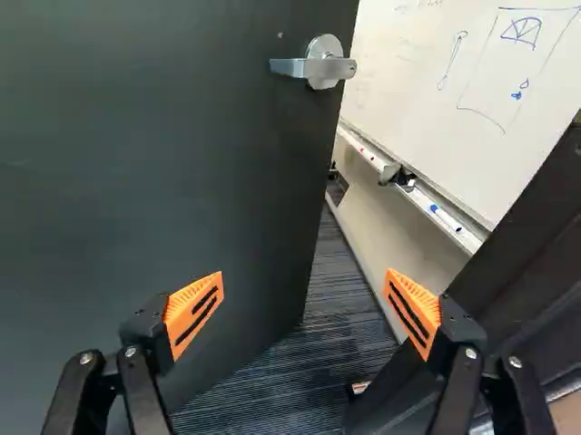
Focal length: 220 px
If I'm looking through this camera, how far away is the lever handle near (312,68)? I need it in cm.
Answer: 30.6
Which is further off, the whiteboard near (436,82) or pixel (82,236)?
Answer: whiteboard near (436,82)
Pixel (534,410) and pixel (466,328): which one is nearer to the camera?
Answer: pixel (534,410)
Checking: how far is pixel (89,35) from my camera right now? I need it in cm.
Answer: 20.9
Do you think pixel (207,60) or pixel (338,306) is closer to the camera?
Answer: pixel (207,60)
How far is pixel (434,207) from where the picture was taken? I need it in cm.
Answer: 67.3
